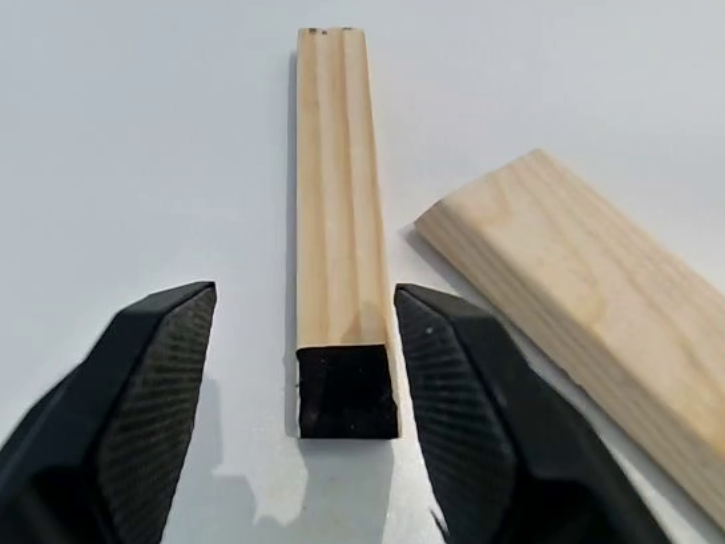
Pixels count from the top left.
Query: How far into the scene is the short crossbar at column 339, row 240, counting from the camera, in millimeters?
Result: 128 millimeters
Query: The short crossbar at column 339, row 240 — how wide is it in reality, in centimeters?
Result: 2.8 centimeters
